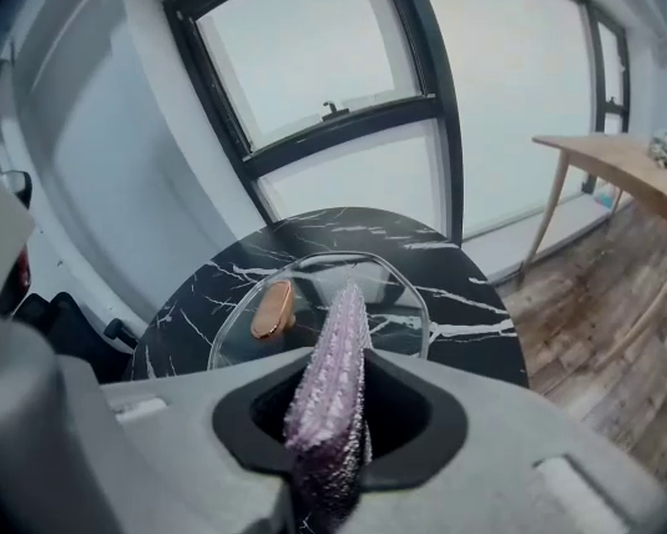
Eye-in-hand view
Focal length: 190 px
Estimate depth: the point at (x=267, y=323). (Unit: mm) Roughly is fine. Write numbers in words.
one hundred eighty millimetres

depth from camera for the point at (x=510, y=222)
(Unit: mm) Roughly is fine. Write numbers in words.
nine hundred ninety-one millimetres

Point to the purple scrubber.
(x=334, y=359)

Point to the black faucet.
no black faucet in this image

